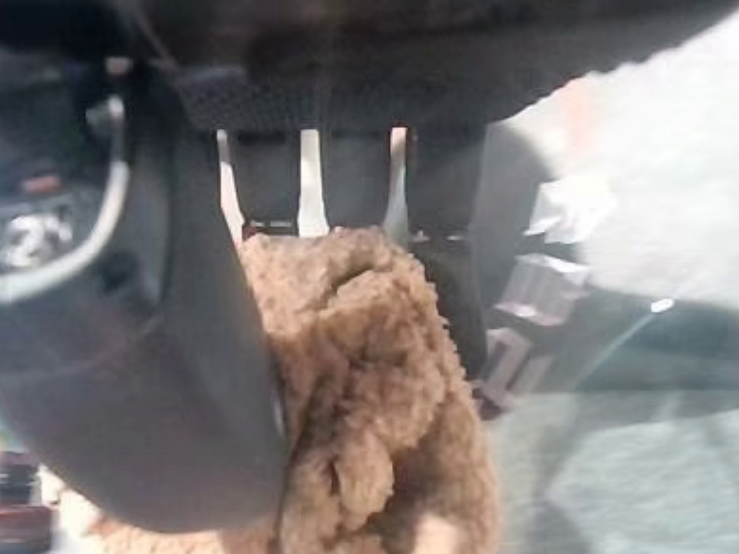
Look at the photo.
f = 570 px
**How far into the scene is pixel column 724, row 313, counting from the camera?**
I'd say 16.0 cm.

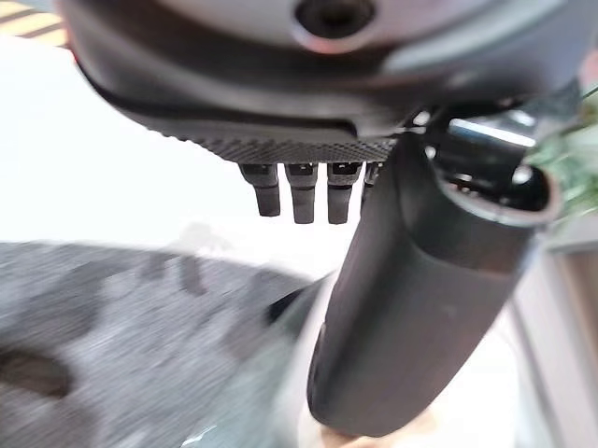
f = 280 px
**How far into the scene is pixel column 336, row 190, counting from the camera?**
I'd say 16.1 cm.

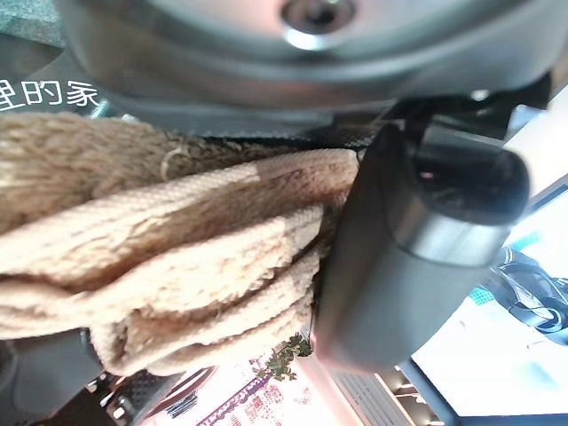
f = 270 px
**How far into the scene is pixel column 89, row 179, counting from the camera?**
I'd say 7.3 cm.

